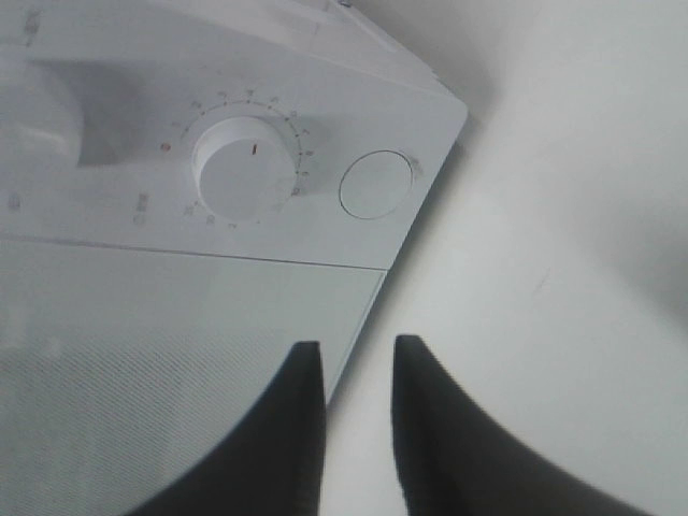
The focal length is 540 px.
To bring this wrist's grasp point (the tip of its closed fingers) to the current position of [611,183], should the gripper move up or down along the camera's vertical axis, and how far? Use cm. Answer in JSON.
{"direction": "up", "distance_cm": 5.8}

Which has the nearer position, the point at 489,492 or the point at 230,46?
the point at 489,492

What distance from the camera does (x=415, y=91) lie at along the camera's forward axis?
221 millimetres

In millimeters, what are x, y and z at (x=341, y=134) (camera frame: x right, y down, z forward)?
(-2, -42, 219)

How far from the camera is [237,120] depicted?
19.8 cm

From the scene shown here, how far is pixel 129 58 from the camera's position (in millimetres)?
177

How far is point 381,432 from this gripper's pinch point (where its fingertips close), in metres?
0.195

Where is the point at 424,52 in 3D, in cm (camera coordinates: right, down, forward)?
(4.5, -10.6, 30.7)

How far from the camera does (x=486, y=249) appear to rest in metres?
0.240

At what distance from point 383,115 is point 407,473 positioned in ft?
0.506

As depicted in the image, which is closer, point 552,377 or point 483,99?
point 552,377

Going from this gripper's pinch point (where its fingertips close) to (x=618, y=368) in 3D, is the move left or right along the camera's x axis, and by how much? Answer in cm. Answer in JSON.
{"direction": "right", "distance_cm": 8.5}

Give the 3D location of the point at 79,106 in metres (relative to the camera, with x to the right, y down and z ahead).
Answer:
(-0.087, -0.043, 0.177)

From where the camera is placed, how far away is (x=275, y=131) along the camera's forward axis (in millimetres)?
204

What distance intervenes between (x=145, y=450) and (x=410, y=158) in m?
0.204

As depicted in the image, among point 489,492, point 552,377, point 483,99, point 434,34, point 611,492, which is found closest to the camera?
point 489,492

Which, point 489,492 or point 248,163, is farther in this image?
point 248,163

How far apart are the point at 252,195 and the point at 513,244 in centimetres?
11.0

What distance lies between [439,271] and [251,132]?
12.3cm

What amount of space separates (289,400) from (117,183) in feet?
0.463

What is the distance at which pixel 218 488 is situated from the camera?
0.067 meters

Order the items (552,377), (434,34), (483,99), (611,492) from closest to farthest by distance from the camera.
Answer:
(611,492)
(552,377)
(483,99)
(434,34)

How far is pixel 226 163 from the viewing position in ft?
0.629

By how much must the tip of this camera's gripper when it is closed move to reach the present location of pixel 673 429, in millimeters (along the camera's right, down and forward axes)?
(93, 18, 45)

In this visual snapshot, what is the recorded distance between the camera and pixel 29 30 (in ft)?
0.538

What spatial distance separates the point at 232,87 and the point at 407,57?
0.114 meters

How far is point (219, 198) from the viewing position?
0.199 m
